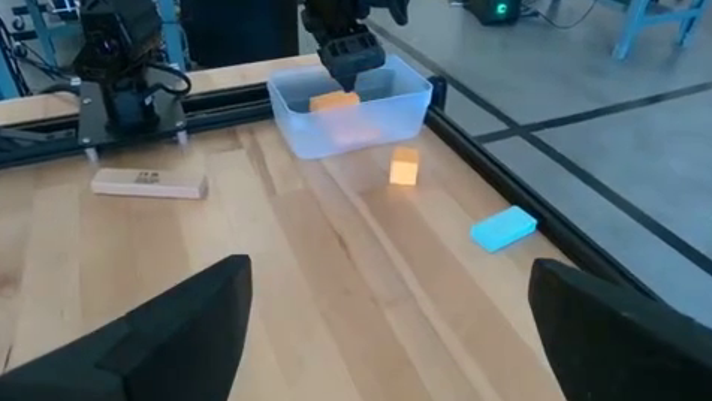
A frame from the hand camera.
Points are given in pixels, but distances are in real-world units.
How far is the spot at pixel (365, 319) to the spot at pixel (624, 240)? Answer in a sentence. distance from the spot at pixel (365, 319) to the spot at pixel (624, 240) is roughly 1569 mm
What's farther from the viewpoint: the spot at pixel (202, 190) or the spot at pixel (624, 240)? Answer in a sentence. Of the spot at pixel (202, 190) and the spot at pixel (624, 240), the one sitting further away is the spot at pixel (624, 240).
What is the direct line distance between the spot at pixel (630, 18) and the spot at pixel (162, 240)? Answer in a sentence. The distance from the spot at pixel (630, 18) to the spot at pixel (162, 240) is 3340 mm.
